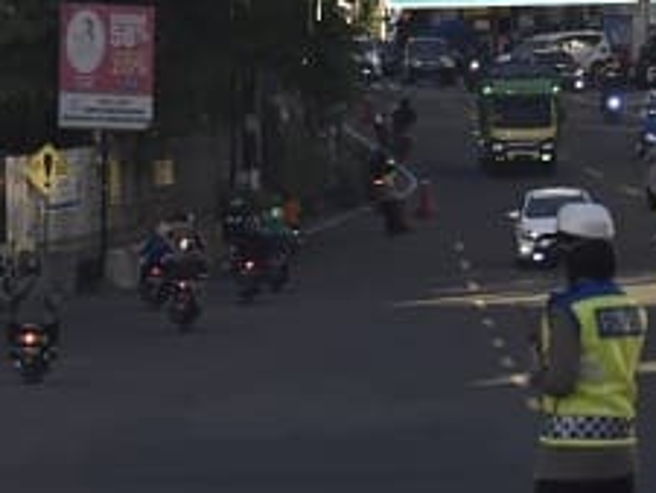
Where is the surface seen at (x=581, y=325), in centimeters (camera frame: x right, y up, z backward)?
(93, -29, -1312)

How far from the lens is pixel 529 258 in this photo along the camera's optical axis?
6713 cm

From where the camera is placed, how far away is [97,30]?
64982 millimetres

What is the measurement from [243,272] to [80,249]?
27.5 feet

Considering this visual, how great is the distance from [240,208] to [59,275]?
3.80 metres

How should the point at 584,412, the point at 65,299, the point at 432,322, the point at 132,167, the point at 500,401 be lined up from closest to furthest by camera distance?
the point at 584,412
the point at 500,401
the point at 432,322
the point at 65,299
the point at 132,167

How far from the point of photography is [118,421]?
33.6m

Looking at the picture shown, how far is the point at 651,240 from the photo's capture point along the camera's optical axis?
75.3m

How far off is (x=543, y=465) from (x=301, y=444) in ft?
55.4

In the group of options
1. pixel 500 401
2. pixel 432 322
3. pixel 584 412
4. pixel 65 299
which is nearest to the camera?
pixel 584 412

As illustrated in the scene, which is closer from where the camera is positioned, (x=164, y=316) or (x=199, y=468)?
(x=199, y=468)

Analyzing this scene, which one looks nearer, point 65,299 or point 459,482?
point 459,482

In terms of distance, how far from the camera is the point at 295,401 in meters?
36.2

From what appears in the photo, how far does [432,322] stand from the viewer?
52.0m

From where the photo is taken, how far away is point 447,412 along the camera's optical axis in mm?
34186

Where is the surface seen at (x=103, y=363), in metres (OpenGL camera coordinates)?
(-2.84, -1.48, -44.99)

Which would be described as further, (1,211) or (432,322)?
(1,211)

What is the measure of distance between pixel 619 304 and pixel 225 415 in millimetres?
21034

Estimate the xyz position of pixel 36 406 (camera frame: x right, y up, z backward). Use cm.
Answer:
(-299, -165, -3638)

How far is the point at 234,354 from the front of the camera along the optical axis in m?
45.4

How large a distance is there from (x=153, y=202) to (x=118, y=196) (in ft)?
18.2

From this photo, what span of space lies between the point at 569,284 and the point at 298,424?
63.9 ft

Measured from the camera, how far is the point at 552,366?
13.1 meters
